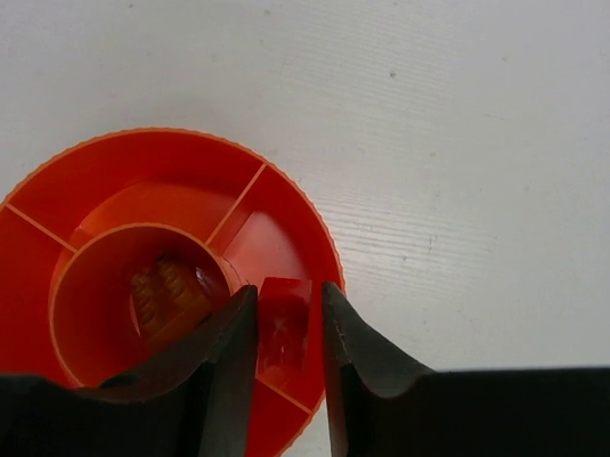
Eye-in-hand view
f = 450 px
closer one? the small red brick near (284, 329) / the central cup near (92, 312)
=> The small red brick
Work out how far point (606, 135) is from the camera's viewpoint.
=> About 316 millimetres
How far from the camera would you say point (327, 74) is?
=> About 296 millimetres
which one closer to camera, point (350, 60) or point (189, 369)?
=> Point (189, 369)
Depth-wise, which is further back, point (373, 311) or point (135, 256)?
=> Point (373, 311)
